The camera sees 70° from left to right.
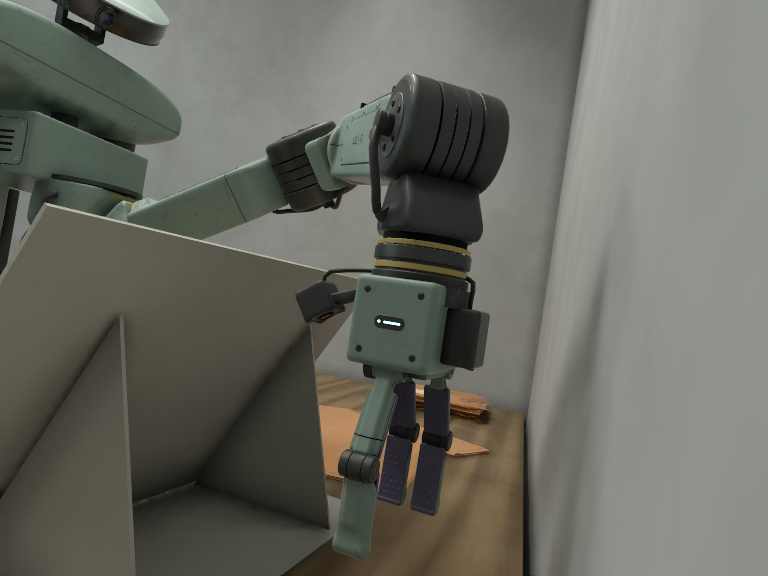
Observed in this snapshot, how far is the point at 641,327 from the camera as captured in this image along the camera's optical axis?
21.6cm

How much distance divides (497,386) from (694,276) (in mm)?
1430

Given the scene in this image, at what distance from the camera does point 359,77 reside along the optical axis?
1.702 meters

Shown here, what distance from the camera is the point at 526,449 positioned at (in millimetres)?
1221

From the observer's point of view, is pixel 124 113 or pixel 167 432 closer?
pixel 167 432

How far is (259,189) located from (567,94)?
1.171 meters

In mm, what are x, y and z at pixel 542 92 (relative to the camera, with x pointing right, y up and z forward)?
(451, 556, 1560)

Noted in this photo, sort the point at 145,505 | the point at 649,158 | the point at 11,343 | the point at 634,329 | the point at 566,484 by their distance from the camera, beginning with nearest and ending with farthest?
the point at 634,329 < the point at 649,158 < the point at 11,343 < the point at 566,484 < the point at 145,505

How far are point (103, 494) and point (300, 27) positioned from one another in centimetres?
171.7

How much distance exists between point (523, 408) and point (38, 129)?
1.283 meters

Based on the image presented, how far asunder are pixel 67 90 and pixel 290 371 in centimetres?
49.0

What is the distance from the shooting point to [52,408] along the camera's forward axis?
36.9cm

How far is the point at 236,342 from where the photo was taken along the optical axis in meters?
0.500

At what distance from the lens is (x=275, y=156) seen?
660 millimetres

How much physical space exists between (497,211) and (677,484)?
4.834ft

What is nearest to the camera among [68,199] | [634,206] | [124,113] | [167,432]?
[634,206]

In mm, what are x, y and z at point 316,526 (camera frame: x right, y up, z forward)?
(-70, -246, 566)

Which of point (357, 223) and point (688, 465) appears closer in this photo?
point (688, 465)

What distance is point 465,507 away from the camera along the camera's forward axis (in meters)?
0.700

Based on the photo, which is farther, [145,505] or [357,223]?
[357,223]

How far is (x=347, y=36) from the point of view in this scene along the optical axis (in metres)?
1.721

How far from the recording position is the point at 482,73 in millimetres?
1607

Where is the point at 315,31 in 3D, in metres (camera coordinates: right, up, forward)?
(-0.219, 0.819, 1.749)
